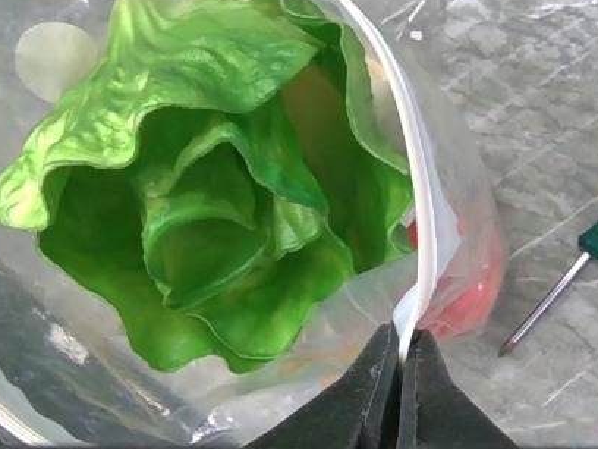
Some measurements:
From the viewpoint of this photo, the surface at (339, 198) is 7.2 in away.
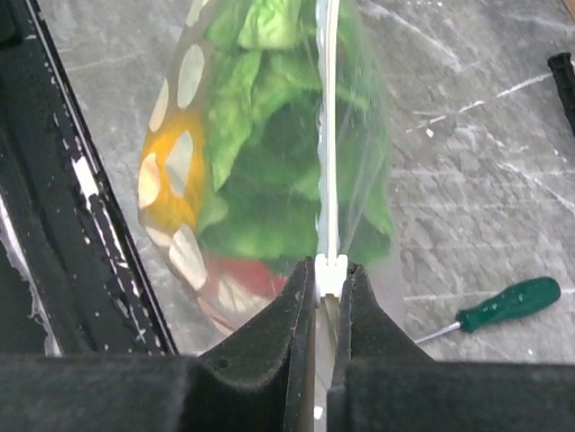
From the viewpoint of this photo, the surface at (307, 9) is 7.3 in away.
